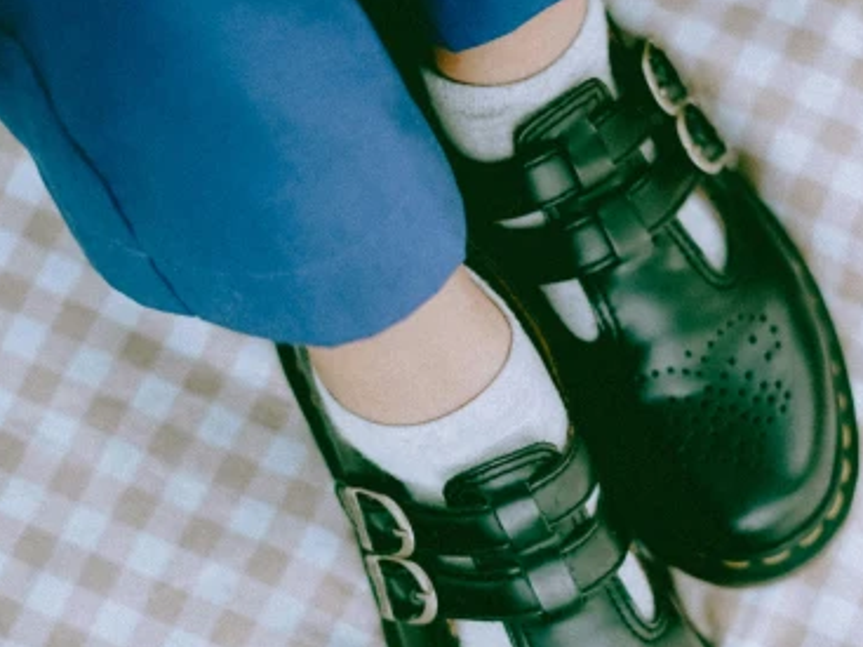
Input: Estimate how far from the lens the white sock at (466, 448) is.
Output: 51.8 cm or so.
